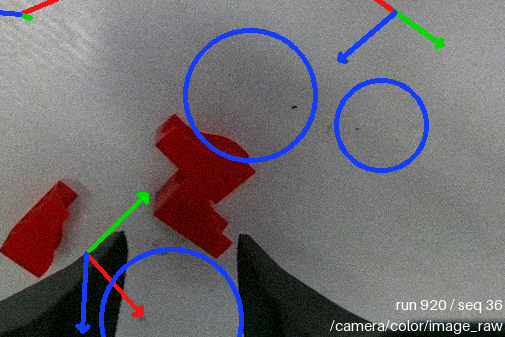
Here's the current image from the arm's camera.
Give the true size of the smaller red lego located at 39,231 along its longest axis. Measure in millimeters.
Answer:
close to 35 millimetres
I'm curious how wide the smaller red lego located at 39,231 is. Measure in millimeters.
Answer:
16 millimetres wide.
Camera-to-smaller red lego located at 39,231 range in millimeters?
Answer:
158 millimetres or so.
